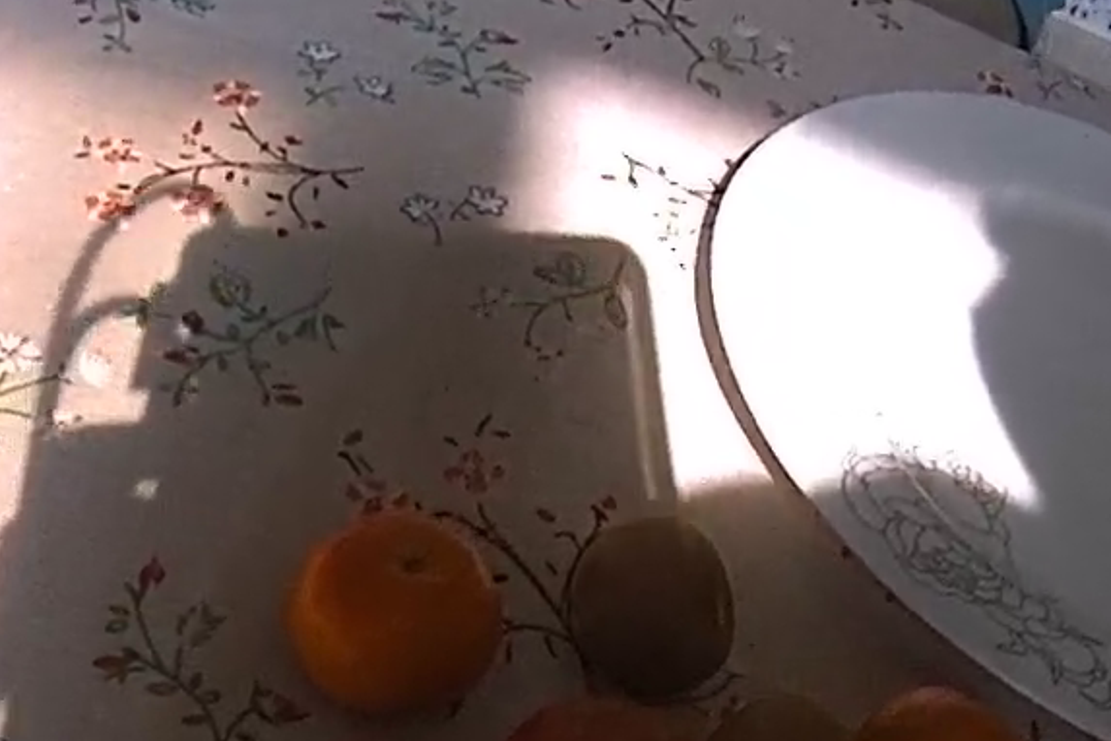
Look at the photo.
Input: Moving the orange at (392, 615) toward the white plate at (1104, 431): is that a move to the left or to the right in this view?
Output: Right.
Input: Given the white plate at (1104, 431), is the orange at (392, 615) down or up from it in the picture?
Output: Down.
Input: Does the orange at (392, 615) measure over 20 mm across? Answer yes or no.
Output: Yes.
